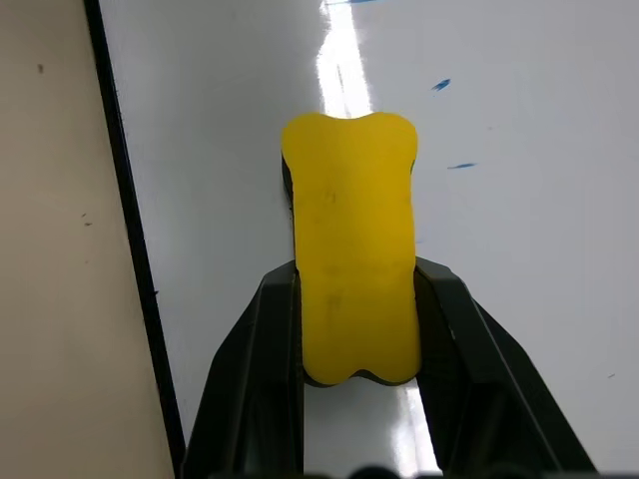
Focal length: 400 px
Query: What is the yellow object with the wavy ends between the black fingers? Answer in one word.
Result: Eraser
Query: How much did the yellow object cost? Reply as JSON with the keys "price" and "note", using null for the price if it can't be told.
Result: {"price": null, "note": "The photo doesn't show what the yellow object cost."}
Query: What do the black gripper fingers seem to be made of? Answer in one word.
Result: Plastic
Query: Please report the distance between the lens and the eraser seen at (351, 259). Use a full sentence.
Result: The eraser seen at (351, 259) sits 8.9cm from the camera.
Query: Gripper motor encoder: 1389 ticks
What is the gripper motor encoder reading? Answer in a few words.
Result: 1389 ticks
